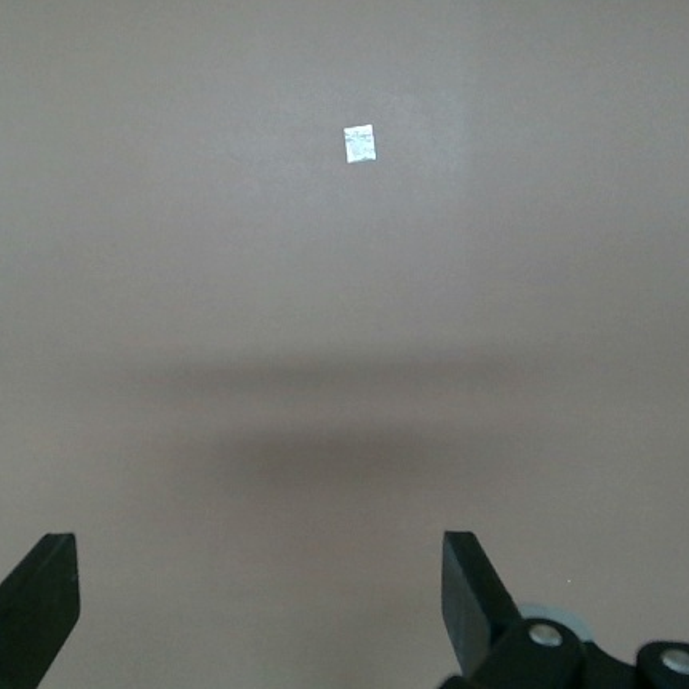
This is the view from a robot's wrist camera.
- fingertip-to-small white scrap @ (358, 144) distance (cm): 42.0
